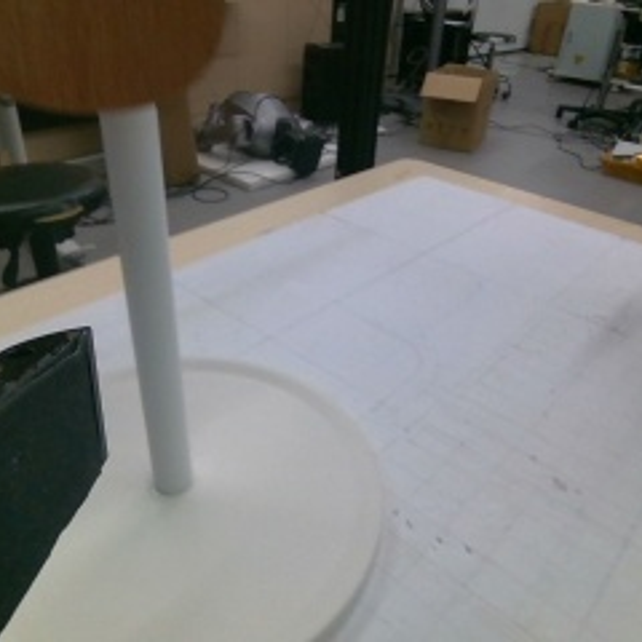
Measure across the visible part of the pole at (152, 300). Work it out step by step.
Actual size ≈ 1.8 cm
Opposite edges: (126, 304), (173, 297)
Size in pixels = √((173 - 126)² + (304 - 297)²) = 48 px
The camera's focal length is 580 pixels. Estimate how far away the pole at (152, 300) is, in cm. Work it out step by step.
Depth = focal length · actual size / size in pixels = 580 · 1.8 / 48 = 21.8 cm
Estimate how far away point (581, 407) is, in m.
0.375
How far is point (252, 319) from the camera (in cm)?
43.8
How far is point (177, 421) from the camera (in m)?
0.261
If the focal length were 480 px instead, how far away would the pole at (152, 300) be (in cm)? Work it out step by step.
Depth = focal length · actual size / size in pixels = 480 · 1.8 / 48 = 18.0 cm
